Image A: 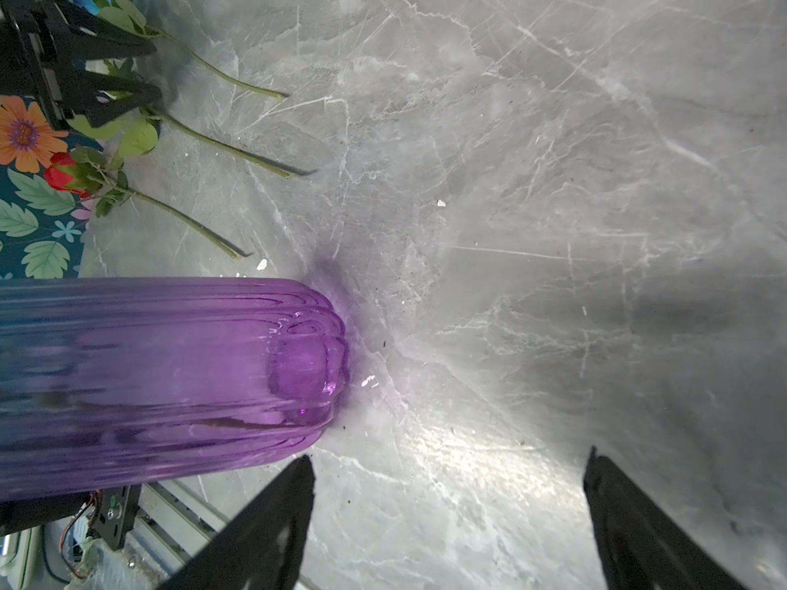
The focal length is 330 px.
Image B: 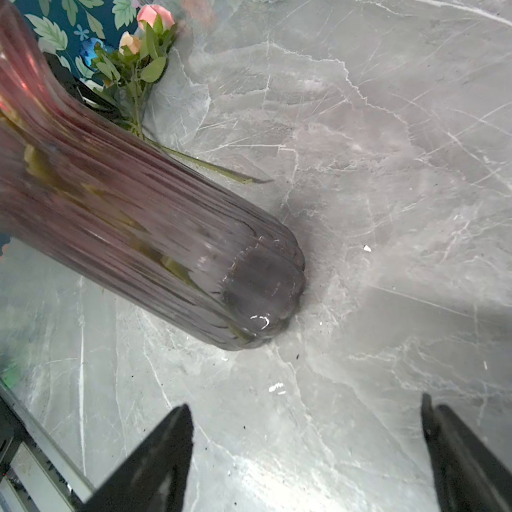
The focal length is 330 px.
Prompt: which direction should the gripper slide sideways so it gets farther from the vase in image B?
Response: Right.

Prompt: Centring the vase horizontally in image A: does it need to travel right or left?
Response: Right.

